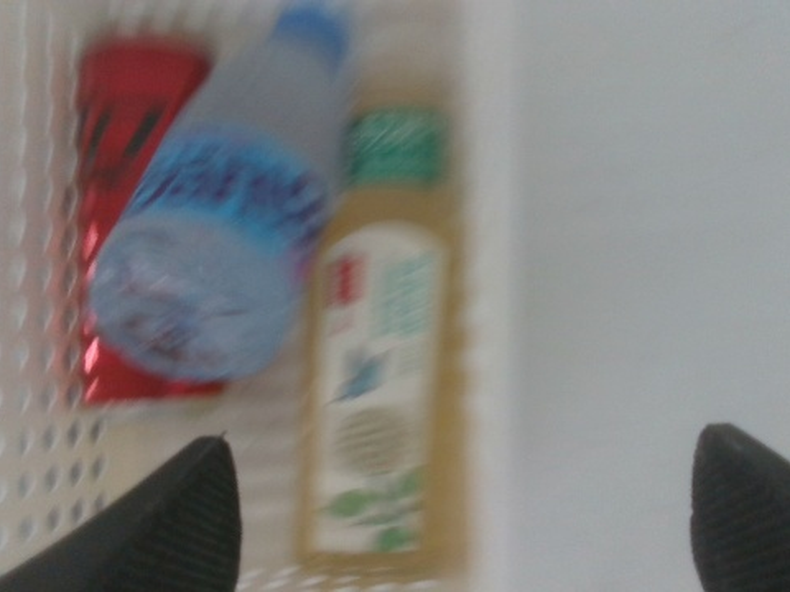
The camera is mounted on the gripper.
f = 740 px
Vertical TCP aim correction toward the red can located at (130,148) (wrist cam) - Up.
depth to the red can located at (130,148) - 29.0 cm.
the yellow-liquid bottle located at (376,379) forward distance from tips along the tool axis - 15.2 cm.
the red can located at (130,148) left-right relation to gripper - Left.
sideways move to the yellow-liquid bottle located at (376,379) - Left by 2.8 cm.
